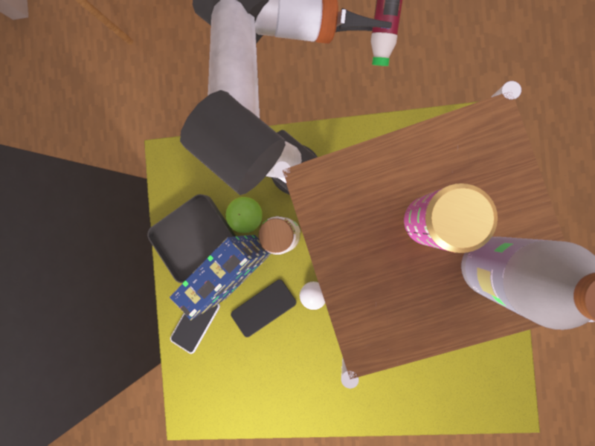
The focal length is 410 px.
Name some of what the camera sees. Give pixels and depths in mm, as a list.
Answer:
- tray (189, 236): 1013 mm
- box (219, 275): 773 mm
- bottle (385, 35): 713 mm
- ball (312, 296): 915 mm

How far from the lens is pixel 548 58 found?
5.177 ft

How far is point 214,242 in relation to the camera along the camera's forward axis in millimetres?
1005

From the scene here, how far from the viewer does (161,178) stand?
1026mm

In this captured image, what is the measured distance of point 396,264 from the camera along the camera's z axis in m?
0.45

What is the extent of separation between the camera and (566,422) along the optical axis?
156.0 centimetres

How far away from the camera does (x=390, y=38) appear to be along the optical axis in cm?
71.6

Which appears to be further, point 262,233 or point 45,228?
point 45,228

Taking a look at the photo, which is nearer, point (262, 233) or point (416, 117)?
point (262, 233)

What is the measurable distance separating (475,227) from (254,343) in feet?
2.55

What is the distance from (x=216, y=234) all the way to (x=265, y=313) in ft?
0.73

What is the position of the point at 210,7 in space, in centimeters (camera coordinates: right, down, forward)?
(-13.8, -34.0, 65.3)

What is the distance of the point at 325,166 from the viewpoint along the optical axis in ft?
1.51

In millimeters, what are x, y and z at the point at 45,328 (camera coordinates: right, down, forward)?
(-665, 278, 1093)

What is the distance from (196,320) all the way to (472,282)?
2.447ft

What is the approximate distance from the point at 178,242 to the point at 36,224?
1.328 ft

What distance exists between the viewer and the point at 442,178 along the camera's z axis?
44.4cm

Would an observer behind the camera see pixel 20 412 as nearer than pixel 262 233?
No
